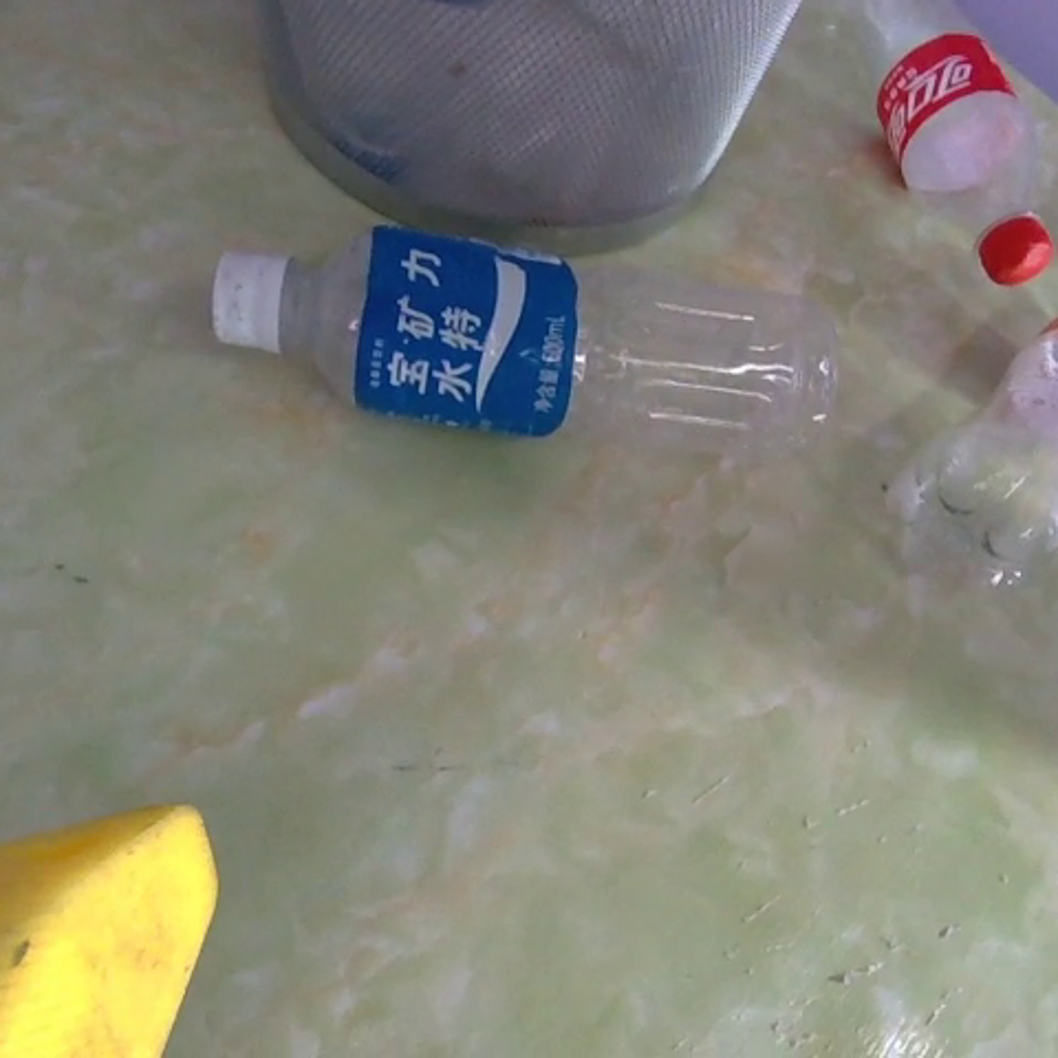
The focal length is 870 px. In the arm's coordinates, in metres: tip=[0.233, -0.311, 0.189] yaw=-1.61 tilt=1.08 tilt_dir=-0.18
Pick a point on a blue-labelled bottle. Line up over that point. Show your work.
Blue-labelled bottle: at (433, 329)
Spot straight below the gripper: (471, 948)
Gap right in the image ≈ -0.038 m
Gap up in the image ≈ 0.167 m
Image right, in the arm's axes = (cos(yaw), sin(yaw)) = (cos(-1.61), sin(-1.61)) = (-0.039, -0.999)
Image up, in the arm's axes = (-sin(yaw), cos(yaw)) = (0.999, -0.039)
Move = gap right · image right + gap up · image up = -0.038 · (-0.039, -0.999) + 0.167 · (0.999, -0.039) = (0.168, 0.031) m
Target = tip + move = (0.233, -0.311) + (0.168, 0.031) = (0.401, -0.280) m
Length of the move = √(0.168² + 0.031²) = 0.171 m
Lined up to begin with (within 0.02 m)? 0.171 ≥ 0.02, so no
